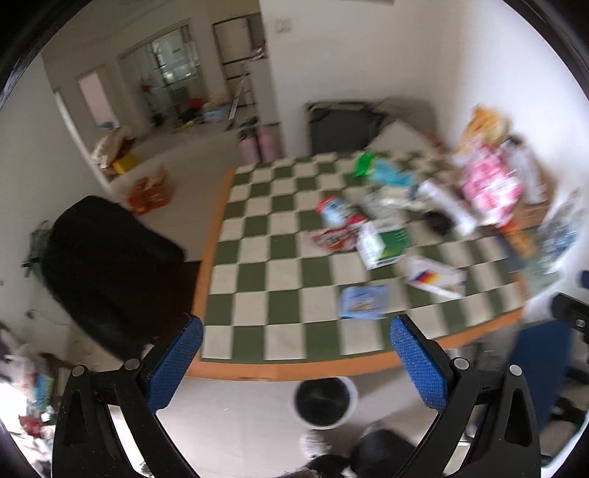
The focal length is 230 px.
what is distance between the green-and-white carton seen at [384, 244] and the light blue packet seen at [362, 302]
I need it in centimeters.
12.1 cm
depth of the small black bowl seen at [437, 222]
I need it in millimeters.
501 mm
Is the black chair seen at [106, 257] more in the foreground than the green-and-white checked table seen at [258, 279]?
no
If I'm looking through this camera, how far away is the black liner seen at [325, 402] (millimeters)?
816 mm
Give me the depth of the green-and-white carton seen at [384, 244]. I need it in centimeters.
41.4 cm
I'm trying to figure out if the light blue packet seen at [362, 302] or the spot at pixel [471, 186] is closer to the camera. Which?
the light blue packet seen at [362, 302]
